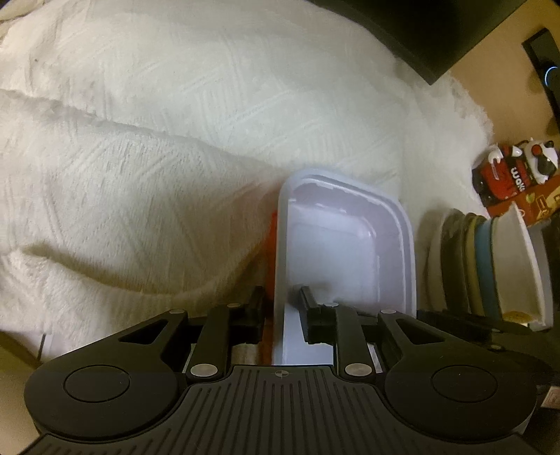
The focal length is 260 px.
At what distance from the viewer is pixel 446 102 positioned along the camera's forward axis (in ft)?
1.24

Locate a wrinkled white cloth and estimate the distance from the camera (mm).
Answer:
[157,139], 154 mm

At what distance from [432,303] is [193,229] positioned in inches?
9.79

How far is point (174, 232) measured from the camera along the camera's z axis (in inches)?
5.80

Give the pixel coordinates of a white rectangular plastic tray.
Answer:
(335, 245)

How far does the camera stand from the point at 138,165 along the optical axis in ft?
0.47

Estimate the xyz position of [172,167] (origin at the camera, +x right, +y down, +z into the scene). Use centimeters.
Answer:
(-6.9, -4.0, 15.5)

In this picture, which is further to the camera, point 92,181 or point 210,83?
point 210,83

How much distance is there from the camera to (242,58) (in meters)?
0.19

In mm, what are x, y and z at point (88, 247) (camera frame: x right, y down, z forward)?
(-110, 11, 120)

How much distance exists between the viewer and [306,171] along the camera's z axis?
0.15 metres

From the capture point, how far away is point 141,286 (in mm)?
129

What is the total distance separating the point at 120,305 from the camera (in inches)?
4.57

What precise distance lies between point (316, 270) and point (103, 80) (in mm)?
219

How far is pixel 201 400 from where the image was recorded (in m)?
0.05

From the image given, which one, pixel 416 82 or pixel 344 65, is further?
pixel 416 82

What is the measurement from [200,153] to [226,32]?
12.8 cm

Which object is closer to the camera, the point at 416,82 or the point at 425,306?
the point at 425,306

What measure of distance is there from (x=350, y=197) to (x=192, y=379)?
14.8 cm
